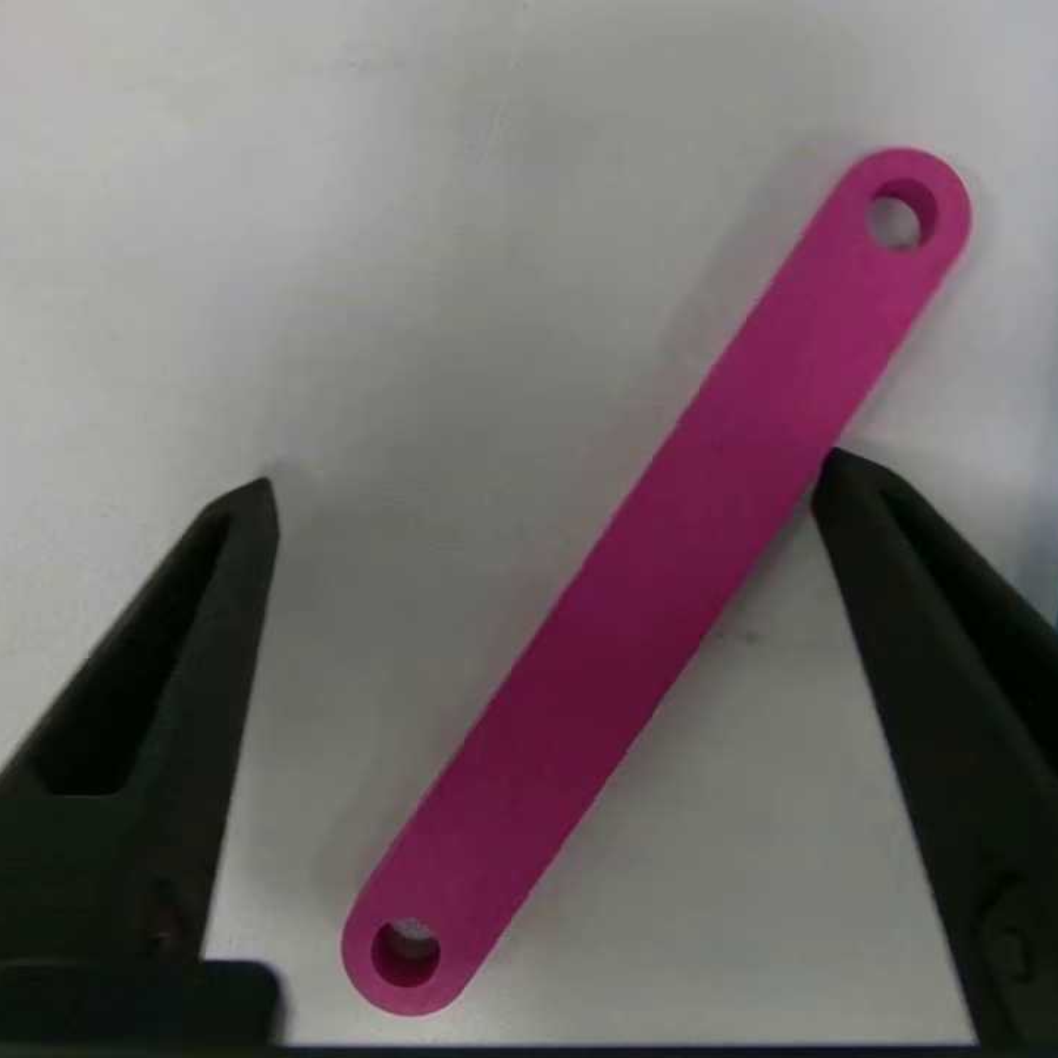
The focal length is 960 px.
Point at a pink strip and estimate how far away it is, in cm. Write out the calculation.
Location: (709, 504)
Opposite edges: (375, 1002), (939, 162)
Size in the image = √((939 - 375)² + (1002 - 162)²) = 1012 px
Actual size ≈ 12.6 cm
Depth = focal length × actual size / size in the image = 960 × 12.6 / 1012 = 12.0 cm
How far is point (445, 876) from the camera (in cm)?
12.1
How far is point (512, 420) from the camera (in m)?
0.126
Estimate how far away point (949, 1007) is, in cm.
12.2
